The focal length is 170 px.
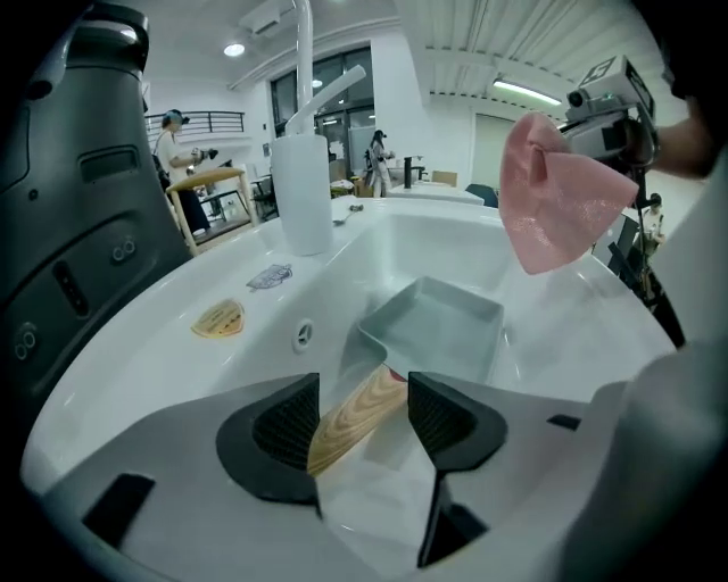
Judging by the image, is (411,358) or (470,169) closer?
(411,358)

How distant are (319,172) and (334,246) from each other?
3.12 inches

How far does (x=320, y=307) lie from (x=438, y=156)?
5.368 meters

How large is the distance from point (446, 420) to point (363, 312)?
196mm

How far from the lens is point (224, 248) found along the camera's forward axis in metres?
0.137

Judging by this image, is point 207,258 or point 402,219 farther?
point 402,219

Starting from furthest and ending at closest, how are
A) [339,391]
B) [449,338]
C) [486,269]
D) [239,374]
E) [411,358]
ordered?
1. [486,269]
2. [449,338]
3. [411,358]
4. [339,391]
5. [239,374]

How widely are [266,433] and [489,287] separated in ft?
1.311

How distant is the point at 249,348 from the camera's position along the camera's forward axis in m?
0.088

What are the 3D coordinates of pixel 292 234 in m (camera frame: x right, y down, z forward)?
(-0.072, -0.056, 0.160)

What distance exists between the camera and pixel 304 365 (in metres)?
0.131

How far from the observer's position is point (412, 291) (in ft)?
1.057

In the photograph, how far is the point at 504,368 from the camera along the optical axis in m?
0.200

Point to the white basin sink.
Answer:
[148, 375]

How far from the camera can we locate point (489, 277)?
0.305 m

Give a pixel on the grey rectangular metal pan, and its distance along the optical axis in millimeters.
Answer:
(444, 330), 259 millimeters

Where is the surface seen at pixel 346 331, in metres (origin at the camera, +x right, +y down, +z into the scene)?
(-0.023, 0.049, 0.202)

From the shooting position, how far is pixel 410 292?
317mm

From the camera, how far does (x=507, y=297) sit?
281 millimetres
